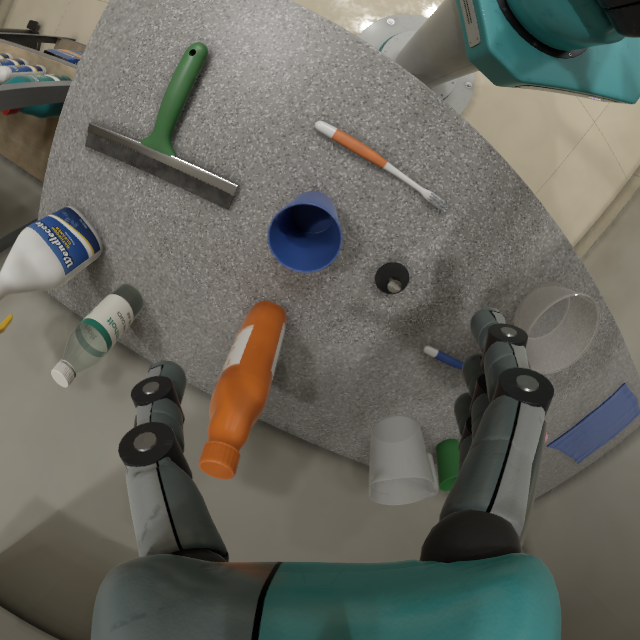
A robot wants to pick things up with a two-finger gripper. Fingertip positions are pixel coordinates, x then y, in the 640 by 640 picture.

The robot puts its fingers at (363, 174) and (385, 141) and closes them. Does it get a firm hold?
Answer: Yes

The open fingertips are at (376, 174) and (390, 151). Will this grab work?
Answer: Yes

